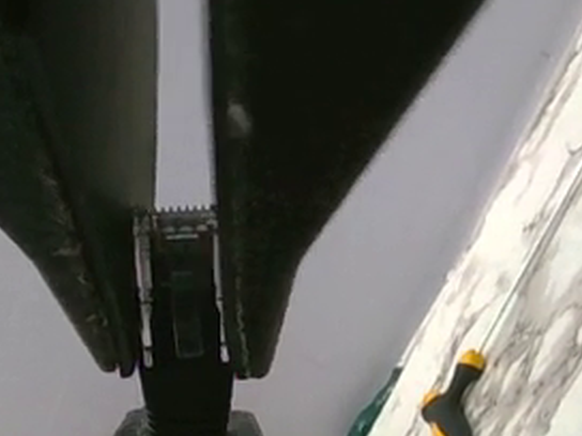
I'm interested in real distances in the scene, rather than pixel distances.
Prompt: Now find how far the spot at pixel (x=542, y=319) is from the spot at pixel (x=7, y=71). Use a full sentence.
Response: Taking depth into account, the spot at pixel (x=7, y=71) and the spot at pixel (x=542, y=319) are 42.4 cm apart.

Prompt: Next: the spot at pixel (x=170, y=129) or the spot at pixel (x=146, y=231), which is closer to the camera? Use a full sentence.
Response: Of the spot at pixel (x=170, y=129) and the spot at pixel (x=146, y=231), the camera is closer to the spot at pixel (x=146, y=231).

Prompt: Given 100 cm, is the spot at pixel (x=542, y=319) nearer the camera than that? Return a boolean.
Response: True

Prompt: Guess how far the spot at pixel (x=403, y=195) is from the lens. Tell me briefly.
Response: The spot at pixel (x=403, y=195) sits 64.2 cm from the camera.

